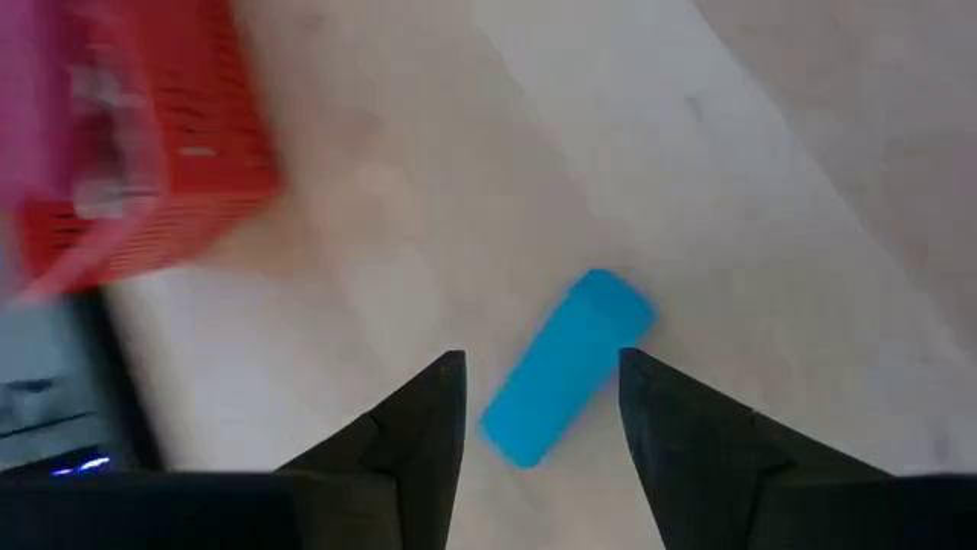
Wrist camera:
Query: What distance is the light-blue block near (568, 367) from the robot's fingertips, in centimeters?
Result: ~2.2 centimeters.
